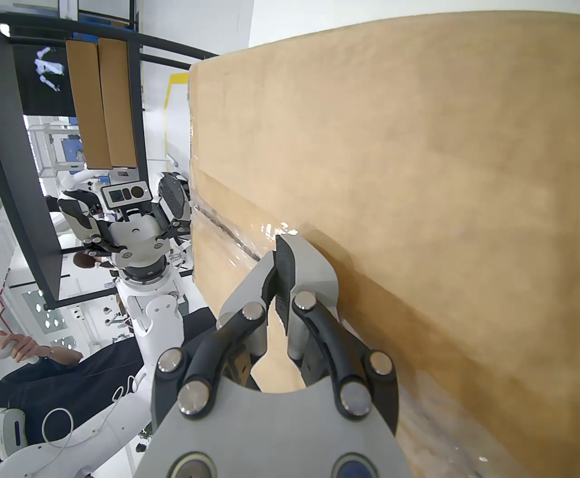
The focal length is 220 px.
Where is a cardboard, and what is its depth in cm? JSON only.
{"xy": [81, 54], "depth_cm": 42.9}
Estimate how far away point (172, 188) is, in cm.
27.4
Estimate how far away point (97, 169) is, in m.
0.559
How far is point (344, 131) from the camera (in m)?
0.085
